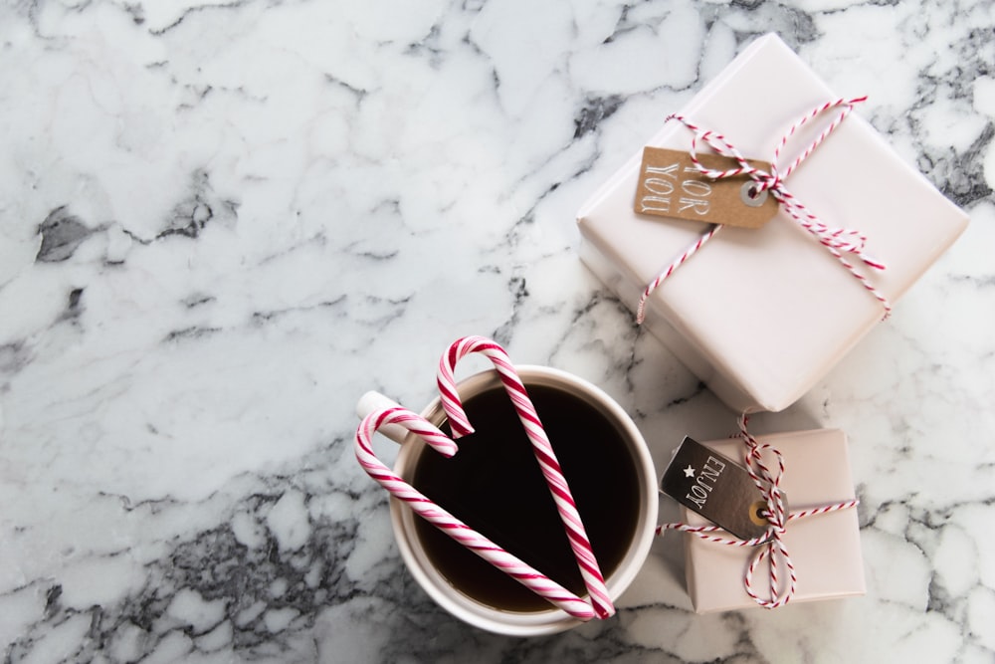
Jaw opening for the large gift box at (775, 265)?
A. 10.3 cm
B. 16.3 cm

A. 10.3 cm

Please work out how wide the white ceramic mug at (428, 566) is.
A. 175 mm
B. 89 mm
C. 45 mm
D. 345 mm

B. 89 mm

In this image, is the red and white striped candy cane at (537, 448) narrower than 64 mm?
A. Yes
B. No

A. Yes

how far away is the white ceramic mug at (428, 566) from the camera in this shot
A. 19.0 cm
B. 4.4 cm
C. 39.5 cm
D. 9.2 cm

C. 39.5 cm

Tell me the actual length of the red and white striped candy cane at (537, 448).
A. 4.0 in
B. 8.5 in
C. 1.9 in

A. 4.0 in

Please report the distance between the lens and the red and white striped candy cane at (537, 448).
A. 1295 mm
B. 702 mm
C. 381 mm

C. 381 mm

